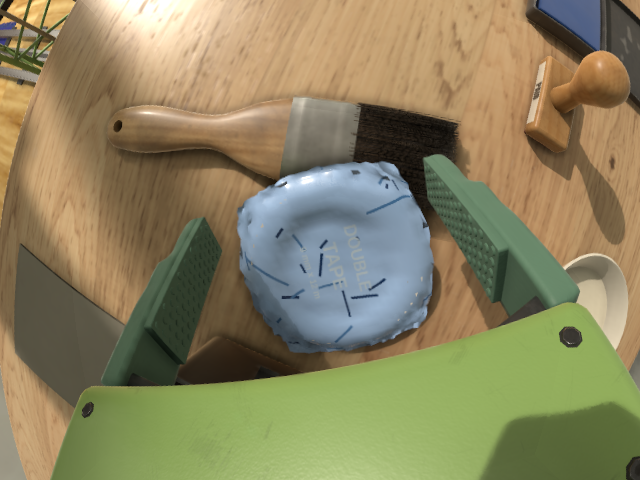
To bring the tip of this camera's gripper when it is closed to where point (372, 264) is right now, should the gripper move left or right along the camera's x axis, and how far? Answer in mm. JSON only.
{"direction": "right", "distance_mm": 30}

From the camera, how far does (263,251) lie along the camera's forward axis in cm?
16.5

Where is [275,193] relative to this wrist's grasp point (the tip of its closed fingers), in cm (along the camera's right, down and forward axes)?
(-2.0, -0.8, 1.3)

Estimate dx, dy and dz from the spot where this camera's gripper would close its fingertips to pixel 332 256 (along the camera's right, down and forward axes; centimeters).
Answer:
(0.9, 2.4, 2.3)

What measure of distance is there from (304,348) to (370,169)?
11.2cm

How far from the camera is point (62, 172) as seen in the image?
19.0 cm

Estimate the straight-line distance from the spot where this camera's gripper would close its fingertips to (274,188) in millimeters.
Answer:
28

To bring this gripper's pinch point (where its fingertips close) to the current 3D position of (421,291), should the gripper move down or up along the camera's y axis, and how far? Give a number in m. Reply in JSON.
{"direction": "down", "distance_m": 0.044}

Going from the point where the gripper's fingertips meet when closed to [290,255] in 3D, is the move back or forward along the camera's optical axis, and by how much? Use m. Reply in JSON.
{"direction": "forward", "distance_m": 0.024}

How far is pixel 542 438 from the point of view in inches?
1.10

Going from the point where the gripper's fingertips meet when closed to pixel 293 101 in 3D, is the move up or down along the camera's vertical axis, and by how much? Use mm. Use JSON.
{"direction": "up", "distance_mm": 60}

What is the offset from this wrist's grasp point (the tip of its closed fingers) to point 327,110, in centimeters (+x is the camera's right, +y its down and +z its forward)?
(0.6, -5.4, 1.5)

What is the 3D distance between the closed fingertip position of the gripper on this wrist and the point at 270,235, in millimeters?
31

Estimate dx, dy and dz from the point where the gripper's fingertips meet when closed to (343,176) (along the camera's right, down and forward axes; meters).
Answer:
(0.014, -0.016, 0.007)

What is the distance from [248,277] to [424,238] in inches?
3.82

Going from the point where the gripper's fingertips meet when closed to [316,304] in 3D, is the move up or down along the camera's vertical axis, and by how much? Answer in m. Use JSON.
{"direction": "down", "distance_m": 0.052}

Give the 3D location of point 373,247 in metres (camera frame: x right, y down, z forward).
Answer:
(0.028, 0.004, 0.166)

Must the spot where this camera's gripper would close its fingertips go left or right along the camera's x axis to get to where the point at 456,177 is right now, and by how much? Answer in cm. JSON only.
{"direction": "right", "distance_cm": 5.4}

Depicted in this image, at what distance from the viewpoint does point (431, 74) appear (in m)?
0.169

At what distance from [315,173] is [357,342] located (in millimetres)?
99
